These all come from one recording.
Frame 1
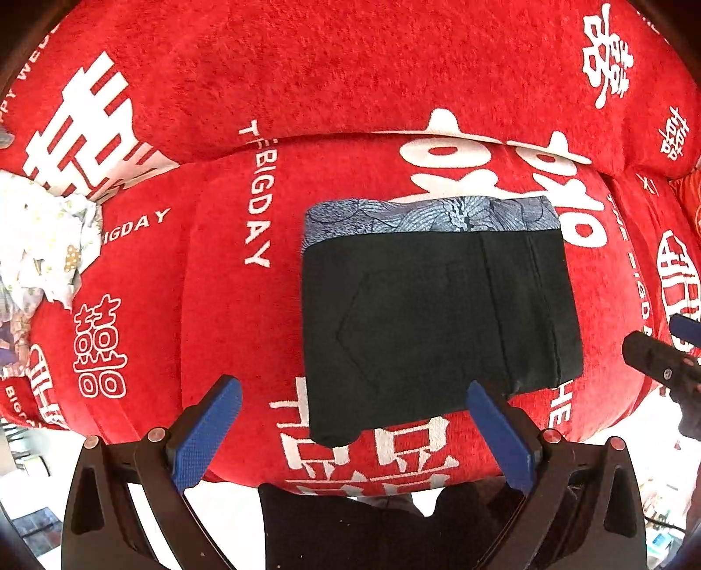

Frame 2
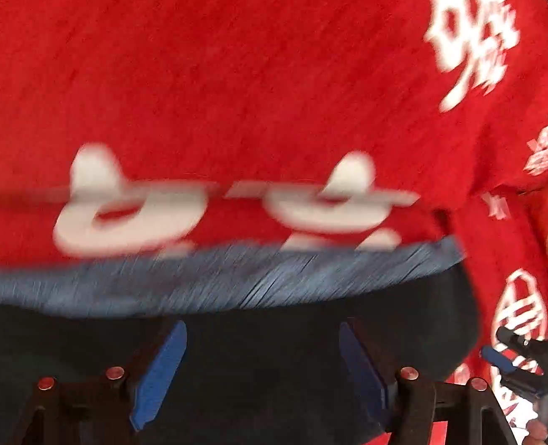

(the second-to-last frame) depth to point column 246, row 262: 12.4 in
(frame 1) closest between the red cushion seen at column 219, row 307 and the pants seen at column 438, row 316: the pants
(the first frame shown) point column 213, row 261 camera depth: 13.0 in
